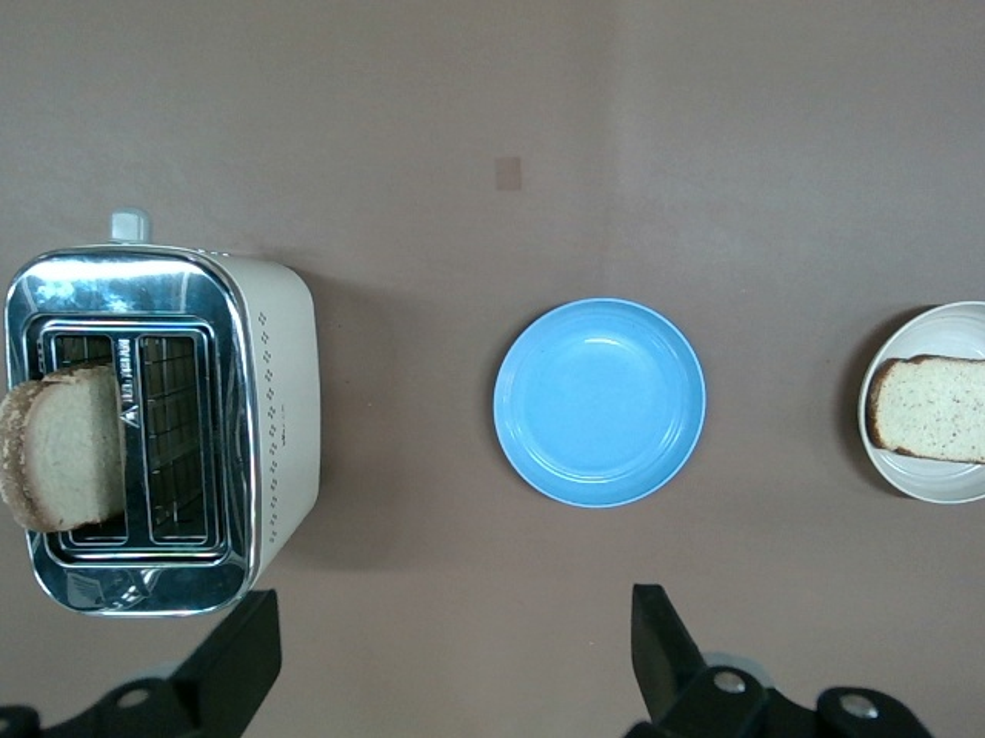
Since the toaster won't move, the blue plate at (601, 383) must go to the left in the image to meet it.
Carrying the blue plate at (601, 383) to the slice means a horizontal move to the left in the frame.
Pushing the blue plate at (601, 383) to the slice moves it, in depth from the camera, closer
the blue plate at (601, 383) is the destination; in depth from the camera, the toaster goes farther
